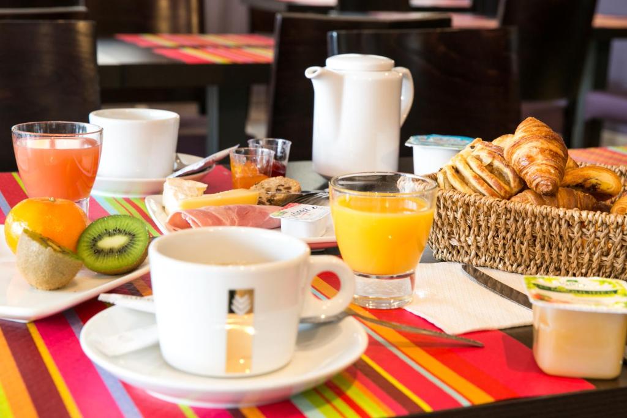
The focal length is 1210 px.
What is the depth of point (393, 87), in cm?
112.6
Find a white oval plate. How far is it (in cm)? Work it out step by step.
Position in the image: (223, 391)
Endpoints: (87, 357), (354, 362)
Span in pixels = √((354 − 87)² + (362 − 357)²) = 267 px
Real span ≈ 14.9 cm
Distance = focal length × real span / span in pixels = 1210 × 14.9 / 267 = 67.5 cm
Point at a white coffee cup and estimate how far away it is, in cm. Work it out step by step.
Position in the image: (237, 297)
Endpoints: (156, 307), (354, 283)
Span in pixels = √((354 − 156)² + (307 − 283)²) = 199 px
Real span ≈ 11.1 cm
Distance = focal length × real span / span in pixels = 1210 × 11.1 / 199 = 67.5 cm
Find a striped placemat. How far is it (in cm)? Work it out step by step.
Position in the image: (196, 40)
Endpoints: (115, 37), (273, 41)
Span in pixels = √((273 − 115)² + (41 − 37)²) = 158 px
Real span ≈ 30.8 cm
Distance = focal length × real span / span in pixels = 1210 × 30.8 / 158 = 235.9 cm
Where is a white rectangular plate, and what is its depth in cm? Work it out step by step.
Position in the image: (163, 228)
Endpoints: (147, 207), (337, 243)
Span in pixels = √((337 − 147)² + (243 − 207)²) = 193 px
Real span ≈ 15.2 cm
Distance = focal length × real span / span in pixels = 1210 × 15.2 / 193 = 95.3 cm
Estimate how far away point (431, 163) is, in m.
1.10
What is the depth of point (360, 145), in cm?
112.6
